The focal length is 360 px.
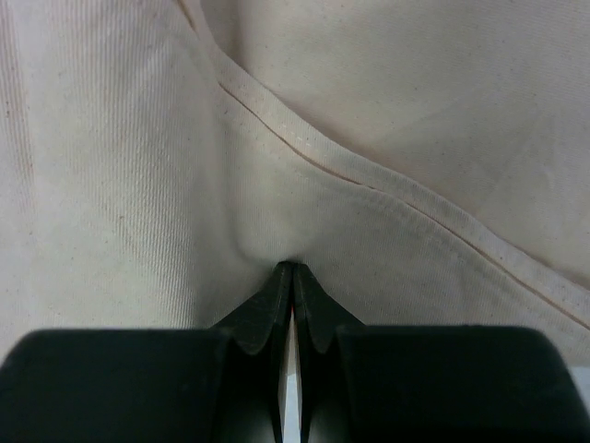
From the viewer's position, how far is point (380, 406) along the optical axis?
1.19 inches

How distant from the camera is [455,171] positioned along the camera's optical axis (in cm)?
13.4

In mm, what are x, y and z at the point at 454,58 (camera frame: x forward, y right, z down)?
(116, 50, -52)

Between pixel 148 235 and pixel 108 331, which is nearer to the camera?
pixel 108 331

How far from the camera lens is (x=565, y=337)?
5.87 inches

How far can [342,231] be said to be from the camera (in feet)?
0.474

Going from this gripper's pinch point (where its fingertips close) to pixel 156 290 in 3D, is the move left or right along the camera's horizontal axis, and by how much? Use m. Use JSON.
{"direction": "left", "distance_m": 0.044}

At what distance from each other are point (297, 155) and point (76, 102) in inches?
2.80

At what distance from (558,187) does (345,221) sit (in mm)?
77

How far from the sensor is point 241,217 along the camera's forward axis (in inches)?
5.61

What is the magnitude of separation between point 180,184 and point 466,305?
0.396 feet

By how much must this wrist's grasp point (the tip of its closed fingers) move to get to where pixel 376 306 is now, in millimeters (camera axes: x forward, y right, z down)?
(4, 36, 16)

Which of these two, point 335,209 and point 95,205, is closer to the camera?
point 95,205

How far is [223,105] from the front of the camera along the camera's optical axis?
5.05 inches

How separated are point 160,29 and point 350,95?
0.063 m

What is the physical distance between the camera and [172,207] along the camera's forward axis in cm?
11.4

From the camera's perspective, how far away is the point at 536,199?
0.135 m

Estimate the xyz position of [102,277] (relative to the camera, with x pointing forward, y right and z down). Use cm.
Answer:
(12.2, -6.5, 1.8)

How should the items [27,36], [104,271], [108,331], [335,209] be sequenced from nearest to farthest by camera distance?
[108,331], [27,36], [104,271], [335,209]

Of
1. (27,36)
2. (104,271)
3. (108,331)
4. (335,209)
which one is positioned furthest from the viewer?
(335,209)

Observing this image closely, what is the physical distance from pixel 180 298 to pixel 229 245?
0.028 metres

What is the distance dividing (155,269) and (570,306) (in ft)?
0.522

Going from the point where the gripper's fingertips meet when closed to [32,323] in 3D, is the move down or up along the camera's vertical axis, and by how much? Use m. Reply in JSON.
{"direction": "down", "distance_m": 0.020}

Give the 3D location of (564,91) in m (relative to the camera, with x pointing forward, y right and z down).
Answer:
(0.116, 0.085, -0.042)

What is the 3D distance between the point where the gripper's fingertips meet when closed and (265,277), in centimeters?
1.2

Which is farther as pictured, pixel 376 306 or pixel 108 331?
pixel 376 306

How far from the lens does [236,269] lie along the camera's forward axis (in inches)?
5.71
